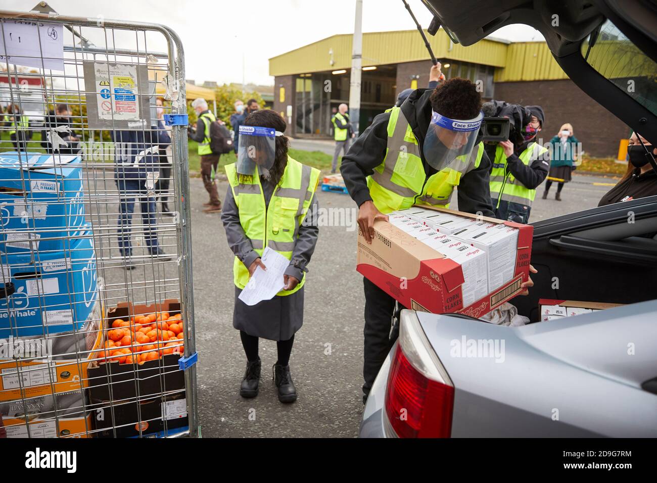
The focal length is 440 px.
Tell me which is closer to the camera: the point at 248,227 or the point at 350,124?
the point at 248,227

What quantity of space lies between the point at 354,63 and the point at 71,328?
381 inches

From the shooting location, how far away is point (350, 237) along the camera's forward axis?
7199 millimetres

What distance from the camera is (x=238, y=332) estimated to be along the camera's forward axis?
13.1ft

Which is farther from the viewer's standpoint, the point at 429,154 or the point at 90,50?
the point at 429,154

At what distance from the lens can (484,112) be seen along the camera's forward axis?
4.20 meters

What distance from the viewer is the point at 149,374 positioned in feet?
7.79

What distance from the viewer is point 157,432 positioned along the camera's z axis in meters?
2.43

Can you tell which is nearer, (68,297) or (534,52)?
(68,297)

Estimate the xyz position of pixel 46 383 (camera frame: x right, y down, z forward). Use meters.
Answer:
(-1.40, 0.71, 2.21)

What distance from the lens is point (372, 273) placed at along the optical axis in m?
2.33

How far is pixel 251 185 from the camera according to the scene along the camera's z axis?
2.75 metres

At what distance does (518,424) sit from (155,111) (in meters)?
2.04

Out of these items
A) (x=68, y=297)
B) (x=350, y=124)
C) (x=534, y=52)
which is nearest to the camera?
(x=68, y=297)

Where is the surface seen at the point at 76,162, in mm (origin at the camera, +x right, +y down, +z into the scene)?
(-1252, -390, 2207)

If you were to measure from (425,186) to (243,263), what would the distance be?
3.93 feet

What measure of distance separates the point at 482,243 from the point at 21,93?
204 cm

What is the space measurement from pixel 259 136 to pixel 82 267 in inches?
50.8

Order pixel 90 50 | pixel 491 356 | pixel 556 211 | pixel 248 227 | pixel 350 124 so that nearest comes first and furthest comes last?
1. pixel 491 356
2. pixel 90 50
3. pixel 248 227
4. pixel 556 211
5. pixel 350 124

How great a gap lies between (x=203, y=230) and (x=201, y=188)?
13.5 feet

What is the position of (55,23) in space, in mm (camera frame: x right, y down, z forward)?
(-1125, -898, 1836)

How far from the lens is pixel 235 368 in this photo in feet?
11.2

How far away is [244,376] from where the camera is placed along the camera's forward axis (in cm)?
313
